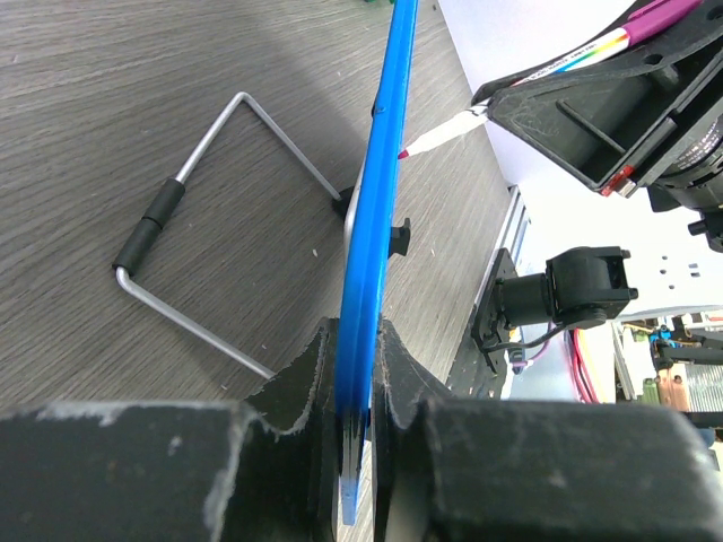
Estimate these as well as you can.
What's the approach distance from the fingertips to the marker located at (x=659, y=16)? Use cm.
15.8

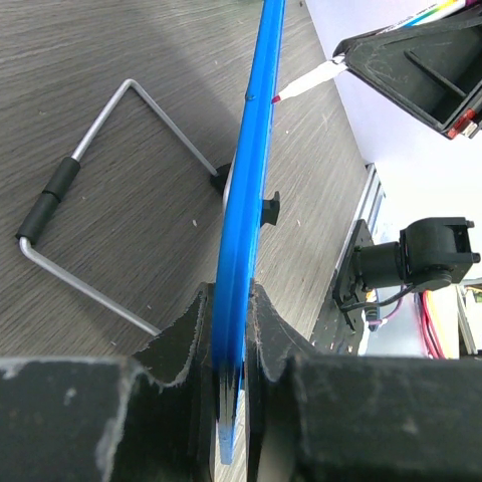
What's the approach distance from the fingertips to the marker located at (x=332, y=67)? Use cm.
15.3

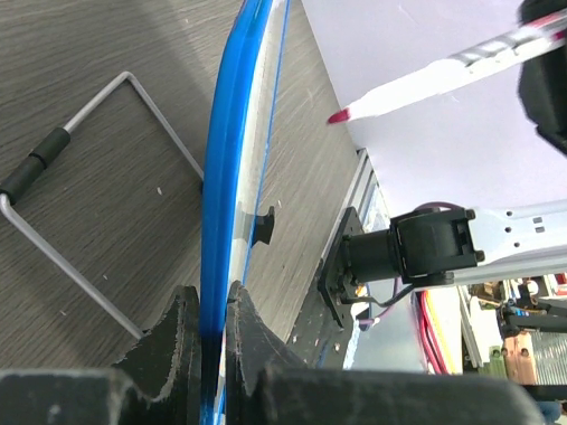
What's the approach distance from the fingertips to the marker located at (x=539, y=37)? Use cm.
4.7

